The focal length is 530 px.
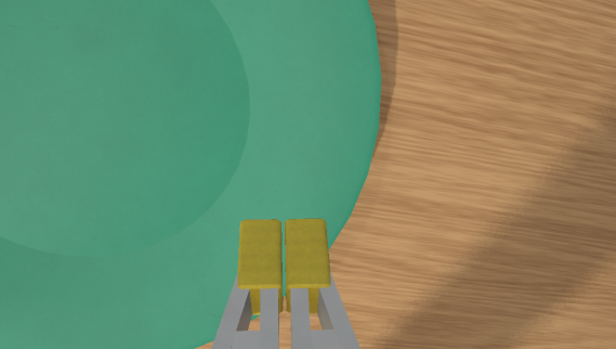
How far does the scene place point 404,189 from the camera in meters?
0.277

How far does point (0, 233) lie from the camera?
0.240m

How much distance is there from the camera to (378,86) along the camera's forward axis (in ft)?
0.738

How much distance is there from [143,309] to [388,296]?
136 millimetres

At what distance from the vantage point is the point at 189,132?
0.778ft

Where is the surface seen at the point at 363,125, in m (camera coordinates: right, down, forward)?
(0.024, -0.022, 0.233)

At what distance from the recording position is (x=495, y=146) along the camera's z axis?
0.277 m

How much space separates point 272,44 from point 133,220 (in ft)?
0.351

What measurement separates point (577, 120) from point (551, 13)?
6.0 centimetres

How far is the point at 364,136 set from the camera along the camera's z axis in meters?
0.235

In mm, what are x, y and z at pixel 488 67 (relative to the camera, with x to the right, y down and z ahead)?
(86, -51, 257)

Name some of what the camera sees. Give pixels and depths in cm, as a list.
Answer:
- plate [79, 118]: 22.4 cm

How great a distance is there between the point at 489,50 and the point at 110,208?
0.194 metres

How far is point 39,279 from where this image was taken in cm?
24.9

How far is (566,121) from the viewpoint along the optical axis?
27.9 cm
